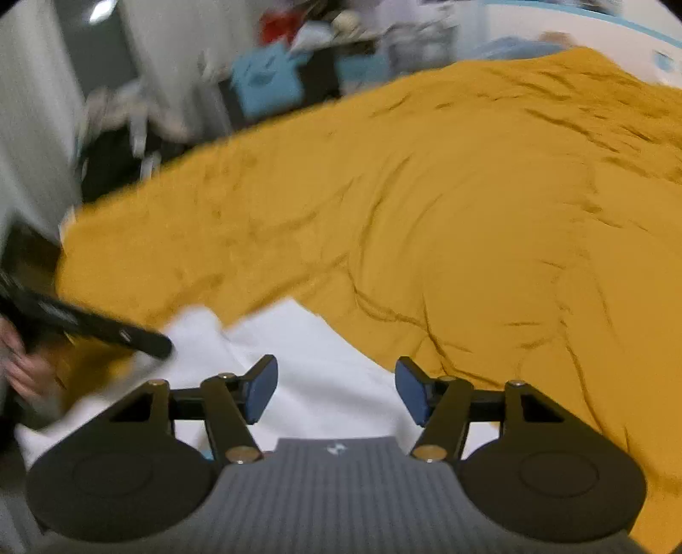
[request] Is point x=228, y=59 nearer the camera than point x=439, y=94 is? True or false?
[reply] false
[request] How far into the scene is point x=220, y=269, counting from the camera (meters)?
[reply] 0.44 meters
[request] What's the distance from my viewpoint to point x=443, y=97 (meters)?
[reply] 0.80 meters
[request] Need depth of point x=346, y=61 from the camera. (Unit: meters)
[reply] 1.63 meters
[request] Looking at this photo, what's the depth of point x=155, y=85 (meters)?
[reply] 1.73 meters
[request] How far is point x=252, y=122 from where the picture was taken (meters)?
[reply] 1.73 meters
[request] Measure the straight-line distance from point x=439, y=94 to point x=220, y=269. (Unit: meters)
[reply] 0.83 meters
